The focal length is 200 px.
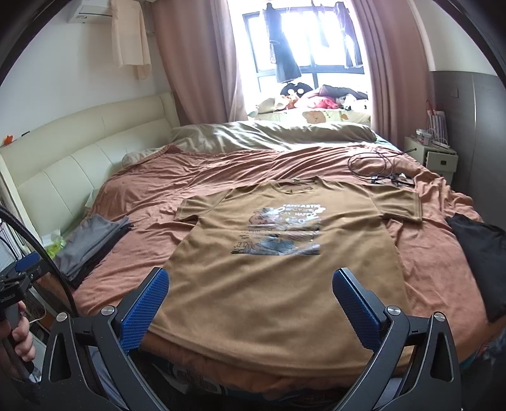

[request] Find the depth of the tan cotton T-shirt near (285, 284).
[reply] 35.8 cm.
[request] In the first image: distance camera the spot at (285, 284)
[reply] 35.8 cm.
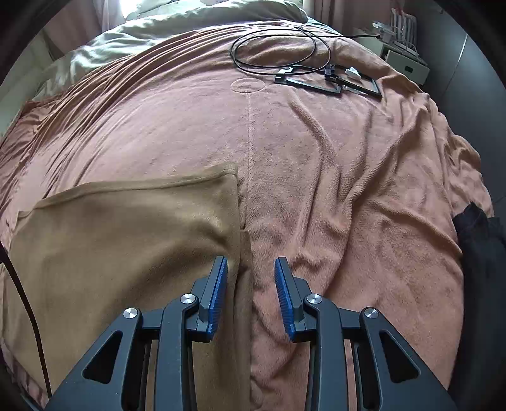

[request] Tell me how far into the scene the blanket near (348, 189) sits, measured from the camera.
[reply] 17.9 cm.
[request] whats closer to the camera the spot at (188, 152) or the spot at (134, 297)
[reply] The spot at (134, 297).
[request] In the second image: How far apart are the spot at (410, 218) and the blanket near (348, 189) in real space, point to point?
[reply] 7.6 cm.
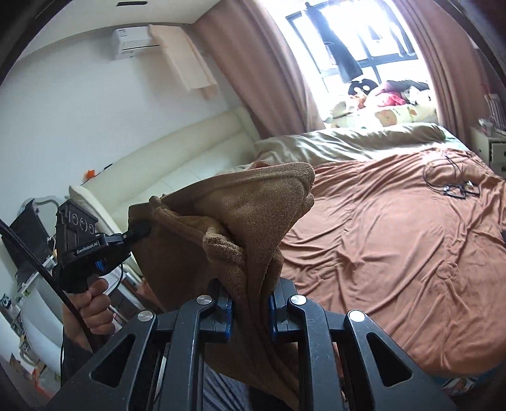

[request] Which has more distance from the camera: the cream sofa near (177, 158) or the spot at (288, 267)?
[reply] The cream sofa near (177, 158).
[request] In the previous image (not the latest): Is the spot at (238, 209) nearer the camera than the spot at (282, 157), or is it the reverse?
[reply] The spot at (238, 209).
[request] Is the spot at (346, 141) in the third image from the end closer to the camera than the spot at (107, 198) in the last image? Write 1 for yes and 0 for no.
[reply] 0
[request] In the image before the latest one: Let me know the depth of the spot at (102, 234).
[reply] 15.6 cm.
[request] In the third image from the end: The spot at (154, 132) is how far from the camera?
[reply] 149.2 cm.
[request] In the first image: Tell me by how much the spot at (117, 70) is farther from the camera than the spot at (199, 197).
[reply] 26.0 cm.
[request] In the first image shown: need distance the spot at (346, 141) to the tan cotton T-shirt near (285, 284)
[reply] 111.9 cm.
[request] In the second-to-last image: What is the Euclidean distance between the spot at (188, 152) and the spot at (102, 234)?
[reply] 13.0 cm.
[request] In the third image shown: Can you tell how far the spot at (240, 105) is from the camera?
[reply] 182.7 cm.
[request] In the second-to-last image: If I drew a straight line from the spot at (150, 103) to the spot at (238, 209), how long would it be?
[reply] 26.0 cm.
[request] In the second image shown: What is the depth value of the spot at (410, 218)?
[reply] 15.7 cm.
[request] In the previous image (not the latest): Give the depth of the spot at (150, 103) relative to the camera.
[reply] 26.7 cm.
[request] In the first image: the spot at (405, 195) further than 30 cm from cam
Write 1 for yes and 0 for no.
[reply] 1
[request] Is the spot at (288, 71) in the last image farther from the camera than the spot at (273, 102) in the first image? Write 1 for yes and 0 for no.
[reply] 0
